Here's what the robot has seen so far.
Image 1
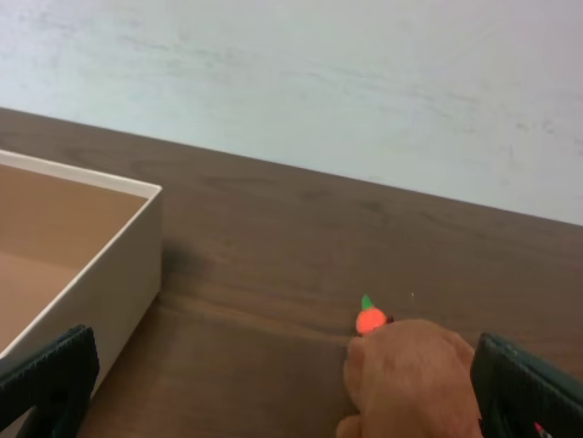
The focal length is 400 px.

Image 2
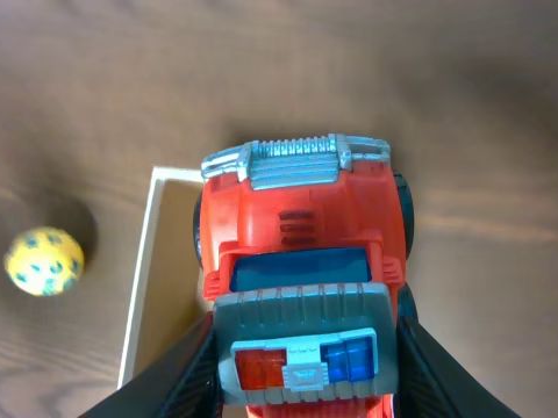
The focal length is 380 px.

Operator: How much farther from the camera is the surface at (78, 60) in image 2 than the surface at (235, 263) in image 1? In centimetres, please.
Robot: 6.3 cm.
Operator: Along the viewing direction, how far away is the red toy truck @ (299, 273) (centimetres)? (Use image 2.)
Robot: Around 8.7 cm.
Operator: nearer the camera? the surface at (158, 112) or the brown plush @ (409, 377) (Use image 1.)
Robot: The brown plush @ (409, 377).
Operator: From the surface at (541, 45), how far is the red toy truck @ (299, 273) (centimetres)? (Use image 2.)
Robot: Around 37.0 cm.
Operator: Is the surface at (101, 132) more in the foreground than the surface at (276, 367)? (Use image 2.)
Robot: No.
